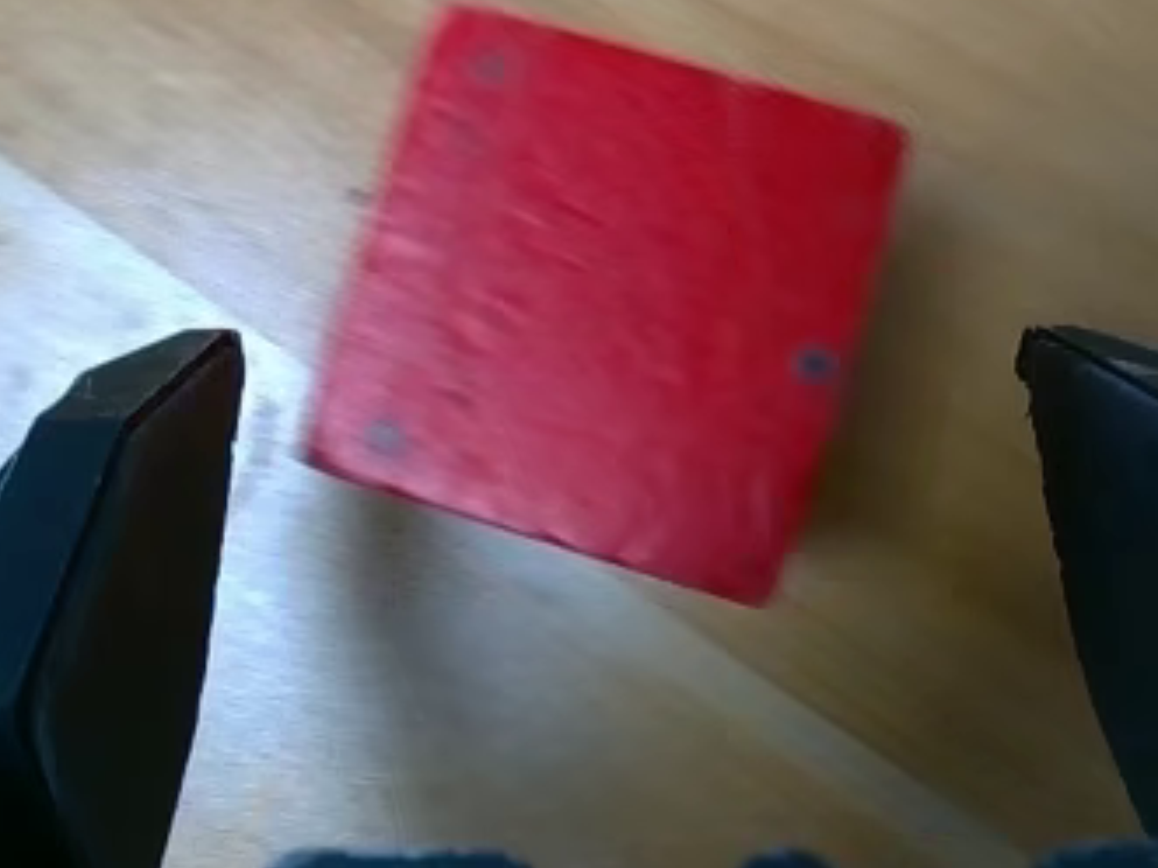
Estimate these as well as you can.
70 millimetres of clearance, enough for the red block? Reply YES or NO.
YES
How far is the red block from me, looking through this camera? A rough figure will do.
Depth: 109 millimetres.
